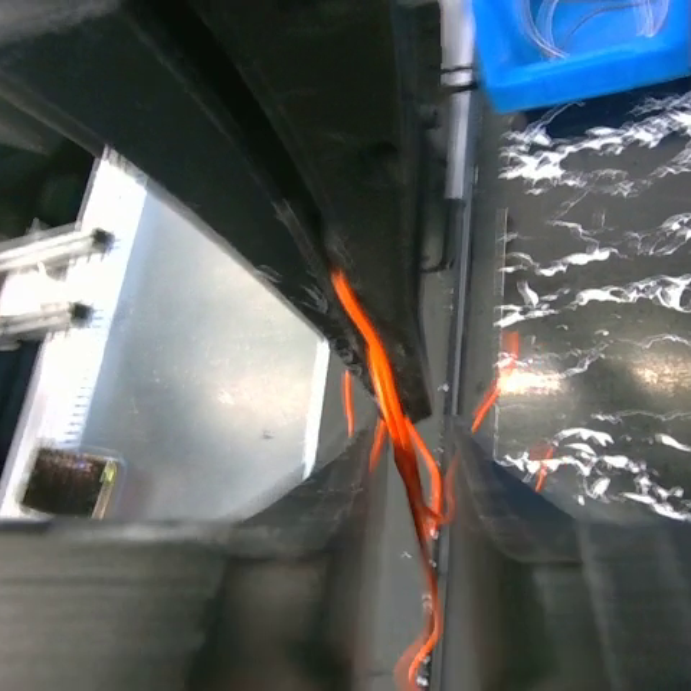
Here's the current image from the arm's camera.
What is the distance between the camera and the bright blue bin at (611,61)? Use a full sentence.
The camera is separated from the bright blue bin at (611,61) by 16.5 inches.

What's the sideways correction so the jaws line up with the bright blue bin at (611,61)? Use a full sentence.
I need to move sideways to line up with the bright blue bin at (611,61), and the move is 5.8 inches right.

